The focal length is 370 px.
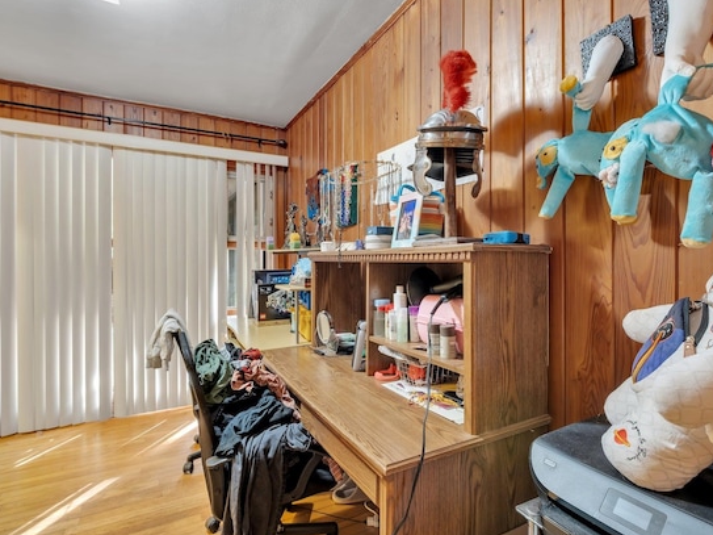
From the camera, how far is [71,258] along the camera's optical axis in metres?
2.59

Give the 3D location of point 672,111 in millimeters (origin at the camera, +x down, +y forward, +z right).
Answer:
(-307, 740, 621)

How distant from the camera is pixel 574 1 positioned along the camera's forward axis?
1049 mm

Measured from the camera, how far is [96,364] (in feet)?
8.77

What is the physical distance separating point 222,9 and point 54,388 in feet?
8.83

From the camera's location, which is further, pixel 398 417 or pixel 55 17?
pixel 55 17

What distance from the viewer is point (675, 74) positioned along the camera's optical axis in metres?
0.71

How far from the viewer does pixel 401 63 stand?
1757 millimetres

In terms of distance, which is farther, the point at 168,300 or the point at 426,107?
the point at 168,300

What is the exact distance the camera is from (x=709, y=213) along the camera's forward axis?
0.70 m

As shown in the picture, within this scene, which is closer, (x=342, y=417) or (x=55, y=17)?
(x=342, y=417)

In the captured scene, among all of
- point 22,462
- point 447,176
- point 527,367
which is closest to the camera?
point 527,367

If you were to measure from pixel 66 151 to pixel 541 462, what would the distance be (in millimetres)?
3274

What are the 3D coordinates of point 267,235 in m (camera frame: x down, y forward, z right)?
(-0.28, 3.29, -0.81)

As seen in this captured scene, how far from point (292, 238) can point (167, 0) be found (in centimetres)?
154

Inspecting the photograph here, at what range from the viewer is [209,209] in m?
3.01

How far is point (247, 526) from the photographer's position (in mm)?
1196

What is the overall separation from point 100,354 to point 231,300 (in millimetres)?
1018

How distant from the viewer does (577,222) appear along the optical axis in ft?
3.40

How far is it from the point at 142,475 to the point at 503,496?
200cm

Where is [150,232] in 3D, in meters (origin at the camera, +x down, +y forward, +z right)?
(-0.27, 2.81, -1.60)

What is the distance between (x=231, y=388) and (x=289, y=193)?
2.08 meters

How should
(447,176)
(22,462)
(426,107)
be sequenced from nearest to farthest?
1. (447,176)
2. (426,107)
3. (22,462)
